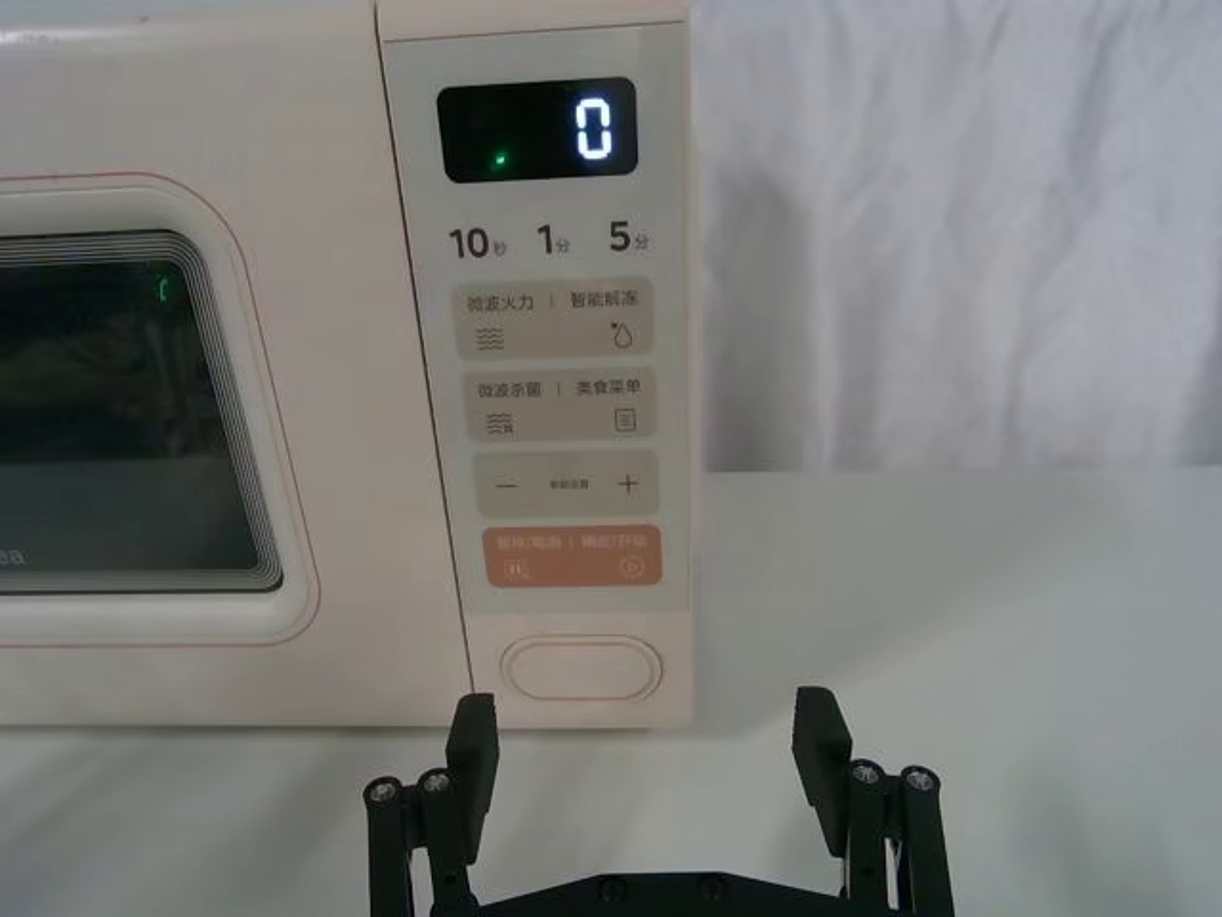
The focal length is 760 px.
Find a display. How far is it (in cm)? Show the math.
Position in the image: (539, 134)
Endpoints: (441, 136), (636, 125)
Apparent size = sqrt((636 - 441)^2 + (136 - 125)^2) = 195 px
Actual size ≈ 5.2 cm
Distance = focal length * actual size / apparent size = 760 * 5.2 / 195 = 20.3 cm
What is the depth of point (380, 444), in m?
0.24
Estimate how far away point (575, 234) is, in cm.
21.0
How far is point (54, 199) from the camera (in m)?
0.21
